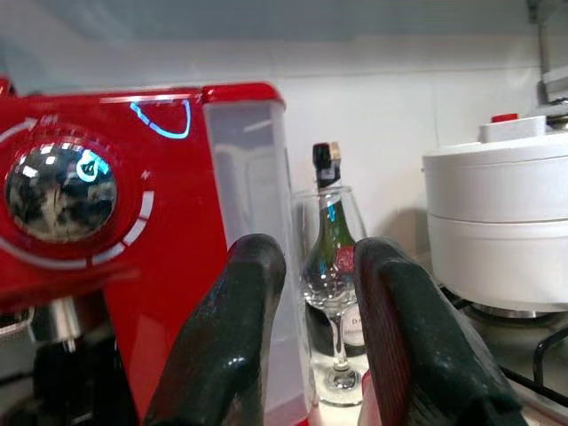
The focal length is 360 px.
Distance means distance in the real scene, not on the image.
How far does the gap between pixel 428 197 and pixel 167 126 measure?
1.141 ft

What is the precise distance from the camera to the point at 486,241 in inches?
14.29

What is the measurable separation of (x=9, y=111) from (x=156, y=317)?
0.396ft

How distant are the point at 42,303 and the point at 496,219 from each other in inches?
14.66

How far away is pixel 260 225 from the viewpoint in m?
0.225

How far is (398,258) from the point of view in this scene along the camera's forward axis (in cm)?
8.1

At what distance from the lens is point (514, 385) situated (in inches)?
12.58

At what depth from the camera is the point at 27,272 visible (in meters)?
0.161

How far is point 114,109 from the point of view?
0.177m

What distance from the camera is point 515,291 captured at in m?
0.357

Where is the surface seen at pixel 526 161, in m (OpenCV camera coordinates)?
(0.219, -0.049, 0.327)

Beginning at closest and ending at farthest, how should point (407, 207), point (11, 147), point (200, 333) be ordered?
point (200, 333), point (11, 147), point (407, 207)

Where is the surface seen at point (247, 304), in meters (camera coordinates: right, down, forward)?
(-0.007, 0.016, 0.065)

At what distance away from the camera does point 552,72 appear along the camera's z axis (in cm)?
72.6

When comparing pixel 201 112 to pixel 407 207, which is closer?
pixel 201 112

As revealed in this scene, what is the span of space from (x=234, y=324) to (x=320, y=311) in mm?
326

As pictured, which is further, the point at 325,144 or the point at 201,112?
the point at 325,144

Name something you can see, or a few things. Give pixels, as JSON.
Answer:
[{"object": "wine glass", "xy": [330, 265]}]
